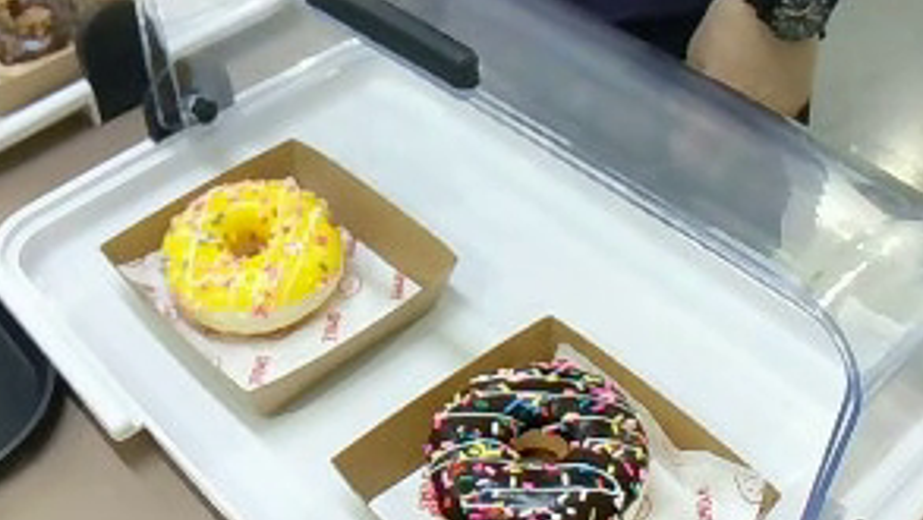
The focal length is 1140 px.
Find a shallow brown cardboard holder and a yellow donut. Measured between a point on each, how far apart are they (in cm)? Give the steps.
Shallow brown cardboard holder: pixel (379, 225), depth ~ 59.5 cm
Yellow donut: pixel (253, 256), depth ~ 56.5 cm
Gap across the image ~ 6.5 cm
Depth gap = 59.5 - 56.5 = 3.0 cm
Distance = sqrt(gap across the image**2 + depth gap**2) = sqrt(6.5**2 + 3.0**2) = 7.2 cm
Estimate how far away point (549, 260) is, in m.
0.595
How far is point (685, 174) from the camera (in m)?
0.370
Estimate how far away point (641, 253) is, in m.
0.593
